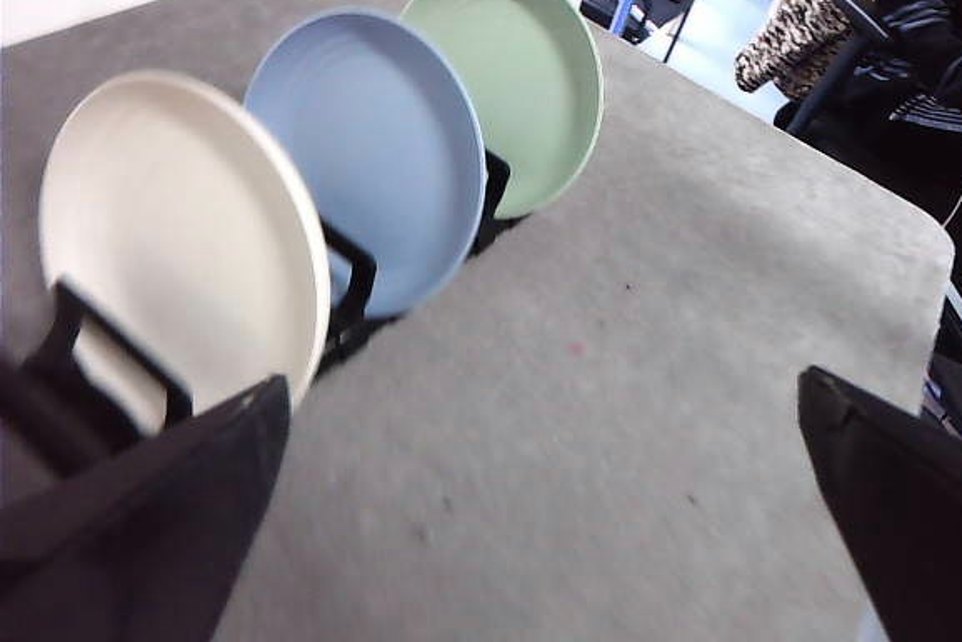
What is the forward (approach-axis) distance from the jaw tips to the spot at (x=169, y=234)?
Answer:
0.317 m
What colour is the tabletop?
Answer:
The tabletop is grey.
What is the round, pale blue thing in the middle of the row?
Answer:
A plate
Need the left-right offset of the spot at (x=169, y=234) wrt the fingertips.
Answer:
left: 0.227 m
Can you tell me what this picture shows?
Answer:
Three round plates in cream, blue and green stand upright in a black rack on a grey surface, with dark gripper fingers reaching in from both sides.
